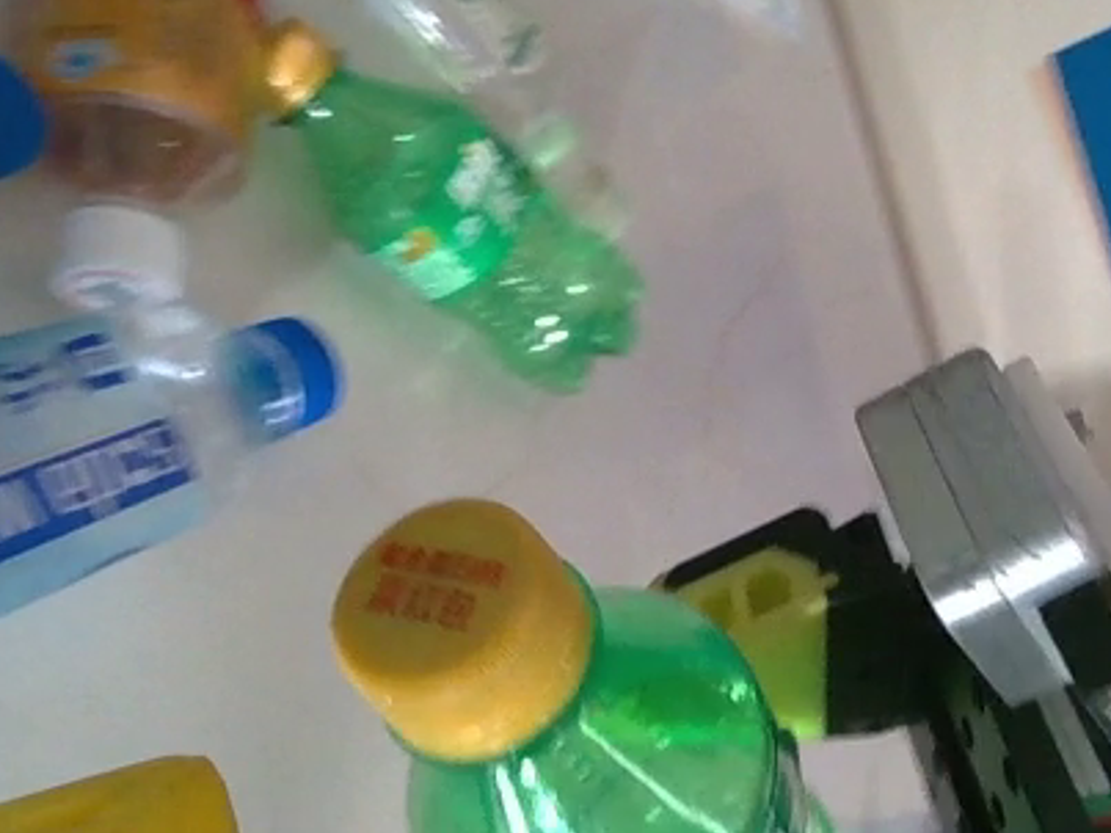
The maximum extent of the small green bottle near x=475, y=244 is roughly 143 mm.
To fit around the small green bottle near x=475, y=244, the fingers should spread 60 mm.
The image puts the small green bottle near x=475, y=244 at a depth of 357 mm.
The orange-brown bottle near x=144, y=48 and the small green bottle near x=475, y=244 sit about 115 mm from each other.
